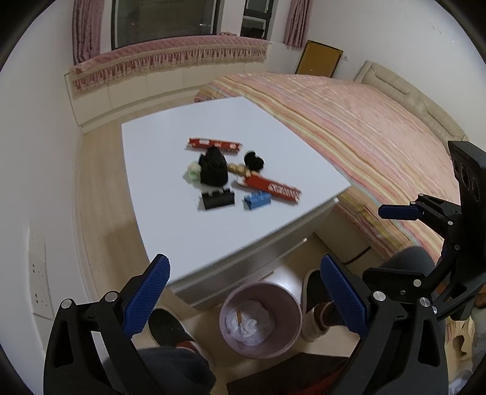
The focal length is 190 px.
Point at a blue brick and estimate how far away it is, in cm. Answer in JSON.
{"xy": [257, 200], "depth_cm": 24.3}
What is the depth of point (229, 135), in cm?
34.4
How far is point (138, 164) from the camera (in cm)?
27.1
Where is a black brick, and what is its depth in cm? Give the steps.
Position in the image: (218, 199)
Opposite edges: (203, 201), (234, 195)
Size in the image = √((234 - 203)² + (201 - 195)²) = 32 px
Physical size ≈ 4.1 cm
Distance from the camera = focal length × physical size / size in the image = 190 × 4.1 / 32 = 24.3 cm
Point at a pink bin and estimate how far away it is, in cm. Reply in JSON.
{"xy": [261, 319], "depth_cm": 54.7}
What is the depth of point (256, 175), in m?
0.270
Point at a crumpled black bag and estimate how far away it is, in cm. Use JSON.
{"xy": [213, 168], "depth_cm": 24.4}
